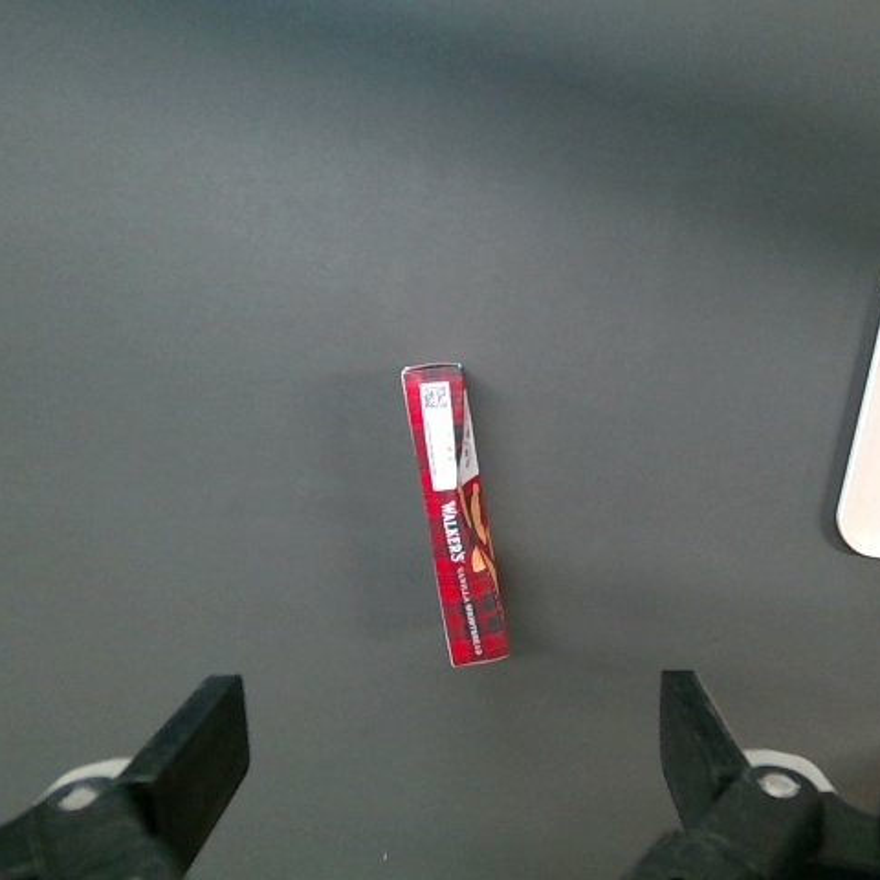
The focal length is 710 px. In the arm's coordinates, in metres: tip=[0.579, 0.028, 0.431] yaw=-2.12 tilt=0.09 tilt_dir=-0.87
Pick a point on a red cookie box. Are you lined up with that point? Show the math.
Red cookie box: at (461, 516)
Going straight down, the gripper lands at: (467, 481)
Error right in the picture ≈ -0.005 m
Error up in the picture ≈ -0.019 m
Picture right, in the arm's axes = (cos(yaw), sin(yaw)) = (cos(-2.12), sin(-2.12)) = (-0.522, -0.853)
Picture up, in the arm's axes = (-sin(yaw), cos(yaw)) = (0.853, -0.522)
Move = error right × picture right + error up × picture up = -0.005 × (-0.522, -0.853) + (-0.019) × (0.853, -0.522) = (-0.014, 0.014) m
New position = tip + move = (0.579, 0.028) + (-0.014, 0.014) = (0.565, 0.042) m
Length of the move = √((-0.014)² + 0.014²) = 0.01980 m
Lined up (within 0.02 m)? 0.01980 < 0.02, so yes
